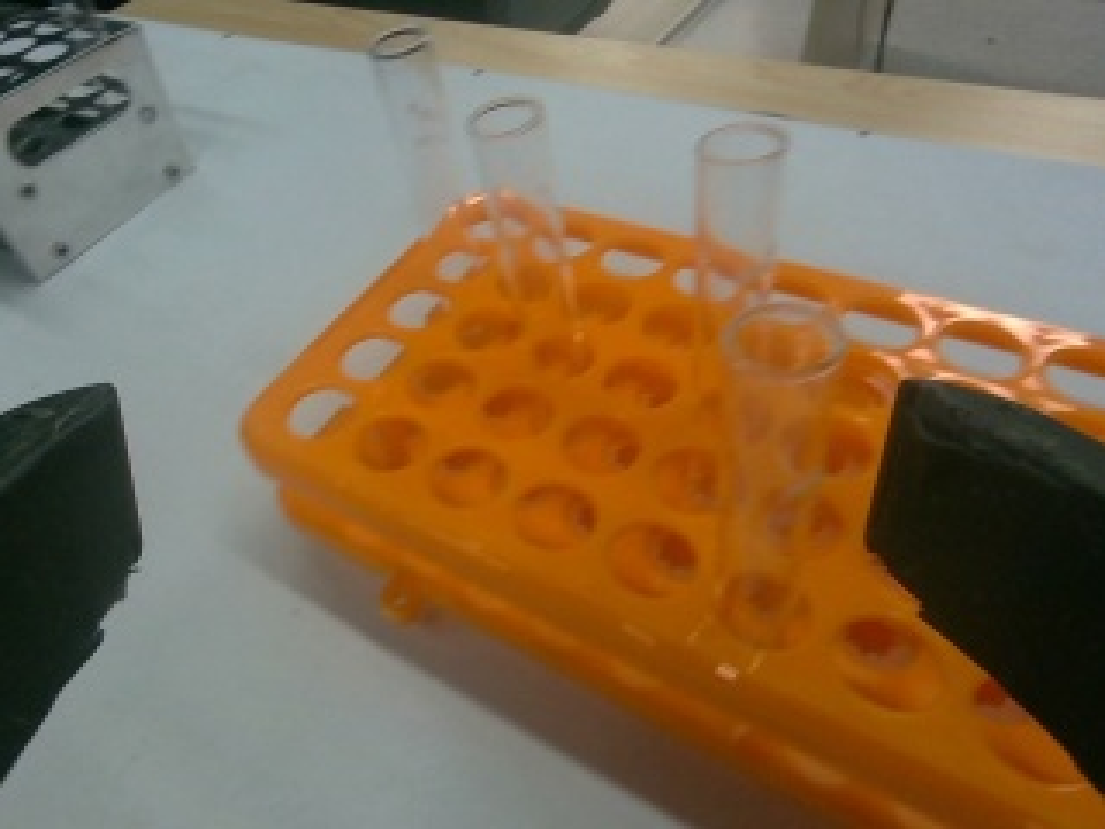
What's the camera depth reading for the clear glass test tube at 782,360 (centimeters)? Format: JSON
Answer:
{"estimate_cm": 10}
